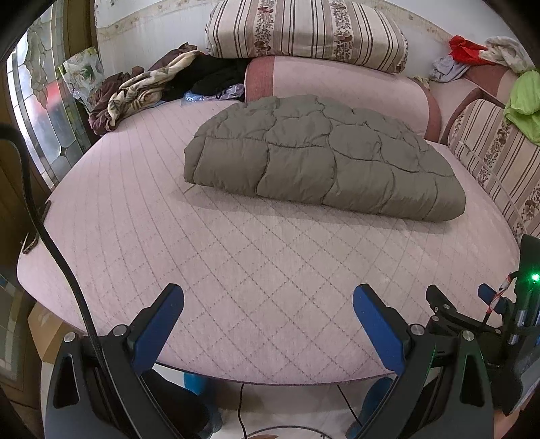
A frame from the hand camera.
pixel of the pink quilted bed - (x=236, y=257)
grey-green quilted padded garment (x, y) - (x=320, y=155)
